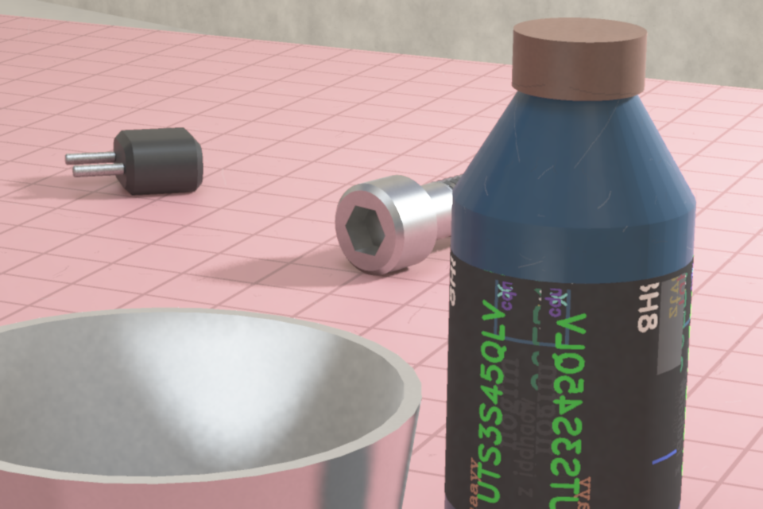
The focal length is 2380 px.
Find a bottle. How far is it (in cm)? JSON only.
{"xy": [570, 287], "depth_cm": 52.0}
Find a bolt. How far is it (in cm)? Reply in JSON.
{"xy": [393, 222], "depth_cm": 77.3}
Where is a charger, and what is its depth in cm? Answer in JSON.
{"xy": [147, 161], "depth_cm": 87.3}
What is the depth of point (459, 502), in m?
0.550
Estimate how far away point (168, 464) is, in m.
0.448
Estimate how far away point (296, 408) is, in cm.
44.0
